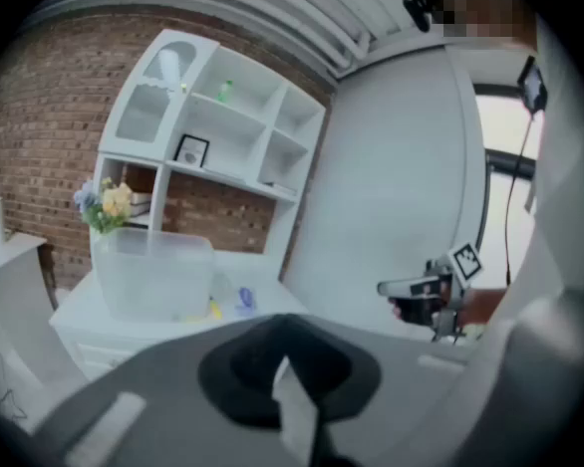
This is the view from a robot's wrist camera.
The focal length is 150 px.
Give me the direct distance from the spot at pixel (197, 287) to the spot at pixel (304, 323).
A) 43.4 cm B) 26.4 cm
A
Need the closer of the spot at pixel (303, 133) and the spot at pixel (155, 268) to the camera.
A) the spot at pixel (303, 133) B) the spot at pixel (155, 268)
B
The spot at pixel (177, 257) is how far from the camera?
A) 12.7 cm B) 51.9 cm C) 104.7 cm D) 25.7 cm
B
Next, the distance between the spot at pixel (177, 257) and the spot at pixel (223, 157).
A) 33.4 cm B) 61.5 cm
B
